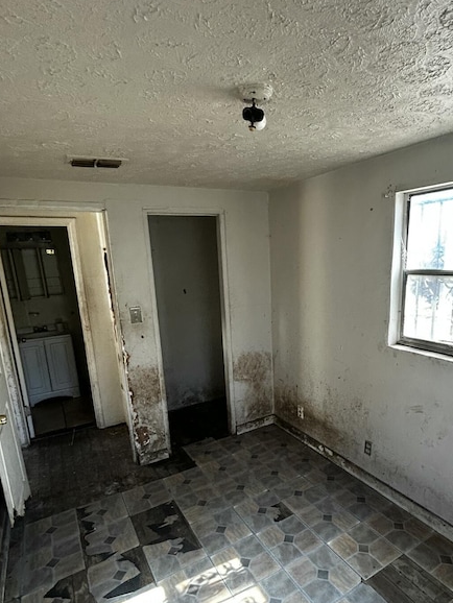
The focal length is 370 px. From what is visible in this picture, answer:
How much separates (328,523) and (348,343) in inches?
50.5

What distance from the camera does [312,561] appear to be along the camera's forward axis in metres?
1.95

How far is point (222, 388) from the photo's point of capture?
187 inches

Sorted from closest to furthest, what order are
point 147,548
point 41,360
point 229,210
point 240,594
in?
1. point 240,594
2. point 147,548
3. point 229,210
4. point 41,360

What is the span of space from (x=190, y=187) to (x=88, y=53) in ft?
7.01

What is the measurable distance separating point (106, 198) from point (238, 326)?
1.56m

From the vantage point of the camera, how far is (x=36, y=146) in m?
2.05

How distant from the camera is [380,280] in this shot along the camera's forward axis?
245cm

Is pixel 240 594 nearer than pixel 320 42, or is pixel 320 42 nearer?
pixel 320 42

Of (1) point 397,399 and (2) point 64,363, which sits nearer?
(1) point 397,399

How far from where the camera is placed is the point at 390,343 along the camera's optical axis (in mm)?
2395

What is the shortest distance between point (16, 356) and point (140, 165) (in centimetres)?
238

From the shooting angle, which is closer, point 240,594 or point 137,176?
point 240,594

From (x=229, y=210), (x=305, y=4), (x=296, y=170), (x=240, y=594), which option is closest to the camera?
(x=305, y=4)

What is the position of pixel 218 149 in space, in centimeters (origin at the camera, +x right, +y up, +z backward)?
(-3, 83, -216)

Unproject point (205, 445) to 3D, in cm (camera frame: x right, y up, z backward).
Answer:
(-20, -141, -342)

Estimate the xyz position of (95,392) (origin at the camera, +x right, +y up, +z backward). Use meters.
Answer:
(-1.38, -1.01, -3.99)

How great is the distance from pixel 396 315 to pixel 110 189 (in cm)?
232

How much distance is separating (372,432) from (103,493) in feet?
6.99

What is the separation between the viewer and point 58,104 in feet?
4.99

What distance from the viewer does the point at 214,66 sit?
1224 mm

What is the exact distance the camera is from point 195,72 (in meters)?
1.26

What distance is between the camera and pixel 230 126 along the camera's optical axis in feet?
5.83
